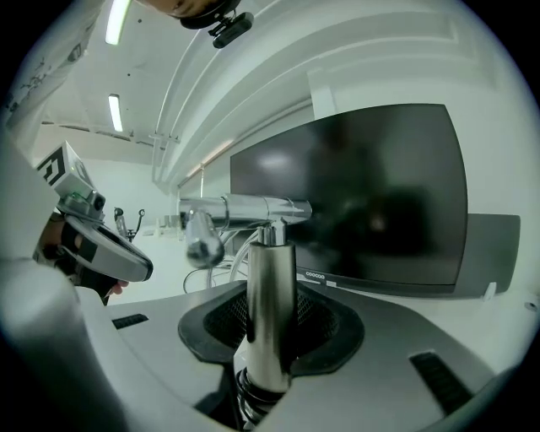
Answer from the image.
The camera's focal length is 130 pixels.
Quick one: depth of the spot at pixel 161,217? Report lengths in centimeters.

282.7

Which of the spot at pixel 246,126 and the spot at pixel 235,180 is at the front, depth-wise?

spot at pixel 235,180

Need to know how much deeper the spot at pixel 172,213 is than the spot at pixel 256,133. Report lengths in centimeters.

172.0

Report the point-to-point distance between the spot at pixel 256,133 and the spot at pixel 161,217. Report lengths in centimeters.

345.5

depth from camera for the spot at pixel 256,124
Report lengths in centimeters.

96.1

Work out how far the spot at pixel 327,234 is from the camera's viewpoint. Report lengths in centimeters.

24.3

